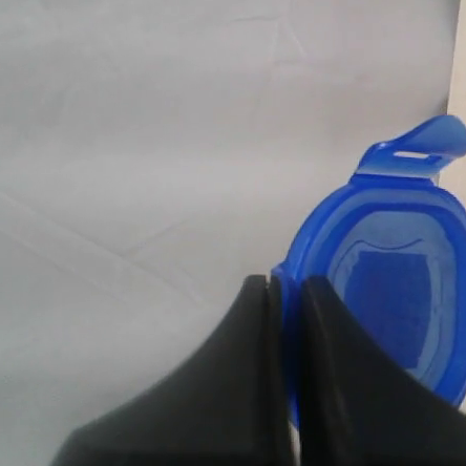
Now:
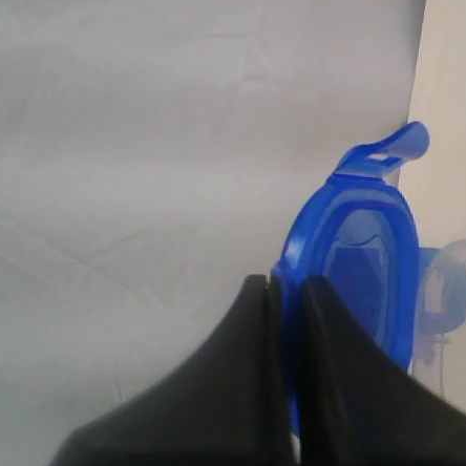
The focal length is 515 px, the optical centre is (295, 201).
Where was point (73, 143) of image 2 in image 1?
[107, 137]
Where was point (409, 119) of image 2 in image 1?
[451, 97]
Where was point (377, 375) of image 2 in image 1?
on the gripper
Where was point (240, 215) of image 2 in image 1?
[277, 205]
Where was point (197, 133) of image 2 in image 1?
[230, 122]
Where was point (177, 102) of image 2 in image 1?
[209, 90]
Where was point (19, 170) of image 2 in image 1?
[54, 166]
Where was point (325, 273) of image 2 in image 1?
moved
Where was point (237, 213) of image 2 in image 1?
[274, 203]
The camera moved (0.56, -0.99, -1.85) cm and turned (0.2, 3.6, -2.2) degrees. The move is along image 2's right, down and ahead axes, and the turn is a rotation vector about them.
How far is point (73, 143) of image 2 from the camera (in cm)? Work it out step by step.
In image 1: (107, 137)
Lens distortion: small
With the camera's turn undone = (107, 137) rotated by (-0.2, -3.6, 2.2) degrees = (72, 129)
Disparity in y = 129 - 143 = -14 px
Pixels from centre = 129 - 201 = -72 px
Depth = (focal length * move down - pixels from centre * move ahead) / disparity = (515 * (-0.99) - (-72) * (-1.85)) / (-14) = (-509.85 - 133.2) / (-14) = -643.05 / (-14) = 45.9 cm
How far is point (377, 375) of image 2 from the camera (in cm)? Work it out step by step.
In image 1: it moves with the camera, so can't triangulate
Depth ≈ 7.5 cm
